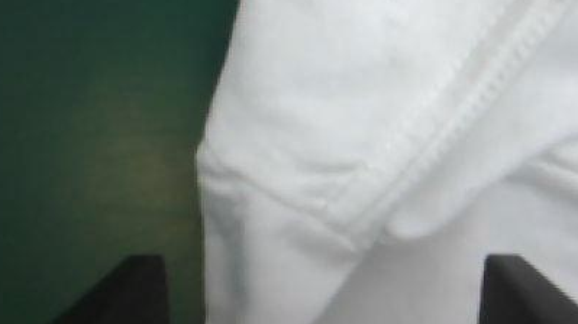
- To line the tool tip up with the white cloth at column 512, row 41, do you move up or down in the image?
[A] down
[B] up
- B
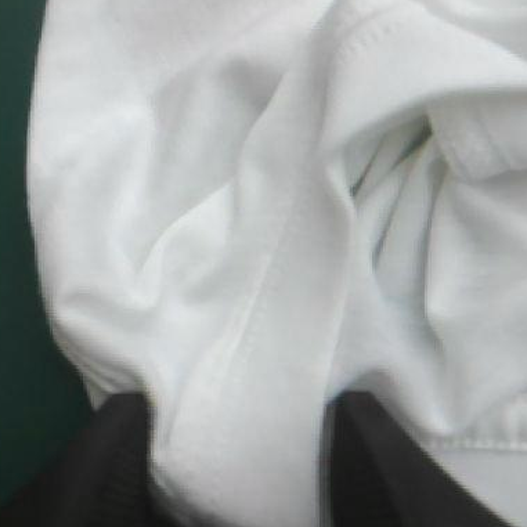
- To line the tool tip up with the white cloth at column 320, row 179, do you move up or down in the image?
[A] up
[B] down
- A
